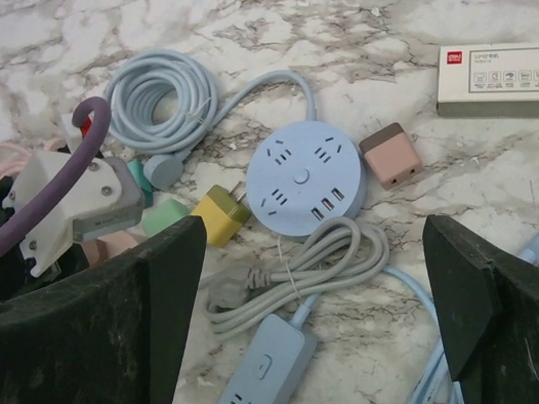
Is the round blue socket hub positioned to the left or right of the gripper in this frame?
left

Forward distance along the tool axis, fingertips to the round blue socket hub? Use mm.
161

